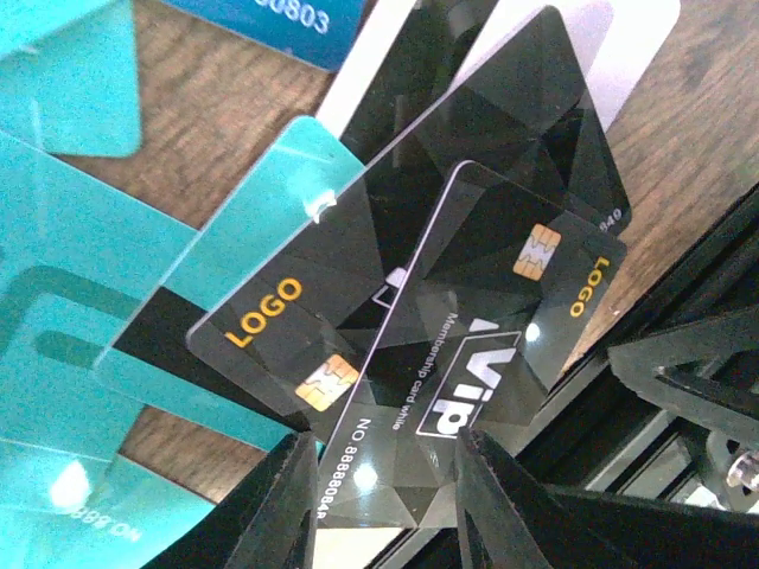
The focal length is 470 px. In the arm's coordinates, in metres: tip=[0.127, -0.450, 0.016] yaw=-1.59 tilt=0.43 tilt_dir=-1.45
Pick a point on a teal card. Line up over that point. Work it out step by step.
Teal card: pixel (69, 97)
Where the gripper would land: (373, 437)
Gap right in the picture ≈ -0.041 m
Gap up in the picture ≈ 0.069 m
Picture right, in the arm's axes = (cos(yaw), sin(yaw)) = (cos(-1.59), sin(-1.59)) = (-0.019, -1.000)
Picture up, in the arm's axes = (-sin(yaw), cos(yaw)) = (1.000, -0.019)
Move = gap right × picture right + gap up × picture up = -0.041 × (-0.019, -1.000) + 0.069 × (1.000, -0.019) = (0.070, 0.040) m
New position = tip + move = (0.127, -0.450) + (0.070, 0.040) = (0.197, -0.410) m
Distance to move = √(0.070² + 0.040²) = 0.081 m
Lined up before the move (within 0.02 m)? 0.081 ≥ 0.02, so no
